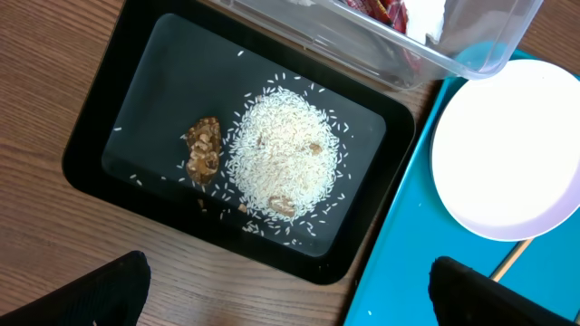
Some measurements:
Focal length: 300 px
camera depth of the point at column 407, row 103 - 12 inches.
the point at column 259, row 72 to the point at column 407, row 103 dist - 6 inches.
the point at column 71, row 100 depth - 11 inches.
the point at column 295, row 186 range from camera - 12 inches.
